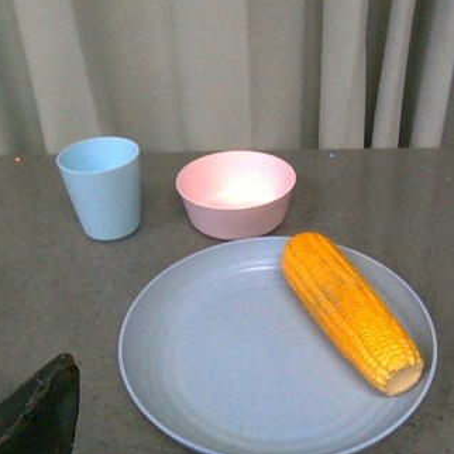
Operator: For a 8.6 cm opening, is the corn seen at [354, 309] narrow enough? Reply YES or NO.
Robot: YES
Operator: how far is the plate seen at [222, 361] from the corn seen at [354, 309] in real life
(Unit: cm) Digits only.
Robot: 10
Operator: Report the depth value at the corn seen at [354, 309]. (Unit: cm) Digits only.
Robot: 39
